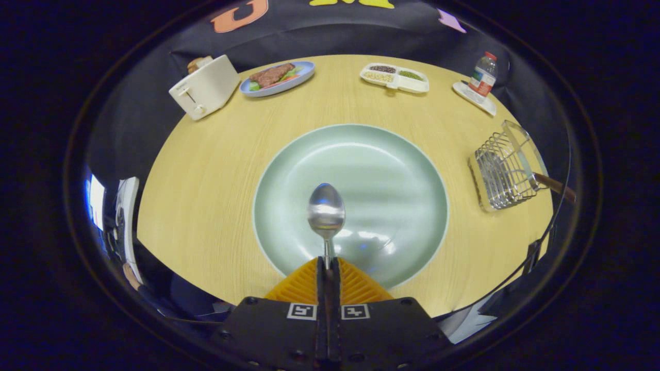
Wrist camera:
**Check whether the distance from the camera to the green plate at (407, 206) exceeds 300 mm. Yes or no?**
No.

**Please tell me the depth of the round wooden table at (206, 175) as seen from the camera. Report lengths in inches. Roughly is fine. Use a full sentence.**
The z-distance from the camera to the round wooden table at (206, 175) is 9 in.

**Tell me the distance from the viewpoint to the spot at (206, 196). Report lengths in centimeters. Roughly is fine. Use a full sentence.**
Measured from the camera, the spot at (206, 196) is 21 cm away.

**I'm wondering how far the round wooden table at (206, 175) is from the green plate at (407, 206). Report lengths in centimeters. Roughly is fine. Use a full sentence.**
Between the green plate at (407, 206) and the round wooden table at (206, 175), the distance is 31 cm.

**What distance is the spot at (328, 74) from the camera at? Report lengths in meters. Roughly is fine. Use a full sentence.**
Measured from the camera, the spot at (328, 74) is 0.32 m away.

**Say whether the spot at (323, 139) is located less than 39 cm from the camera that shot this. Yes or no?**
Yes.

